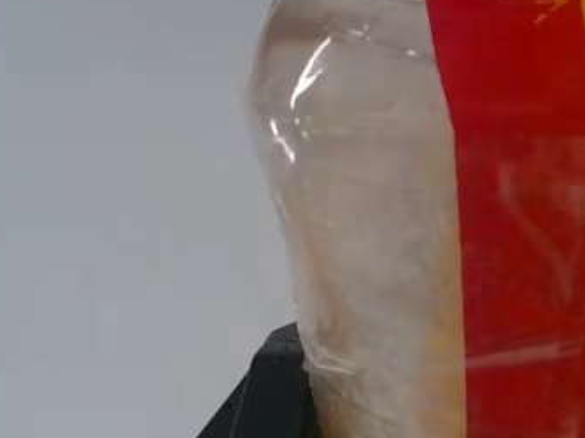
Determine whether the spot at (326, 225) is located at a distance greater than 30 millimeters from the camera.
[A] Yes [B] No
A

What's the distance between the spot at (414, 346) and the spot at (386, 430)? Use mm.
10 millimeters

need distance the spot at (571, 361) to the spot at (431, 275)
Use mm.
15 millimeters

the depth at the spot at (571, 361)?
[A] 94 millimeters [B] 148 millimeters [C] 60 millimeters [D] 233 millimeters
C

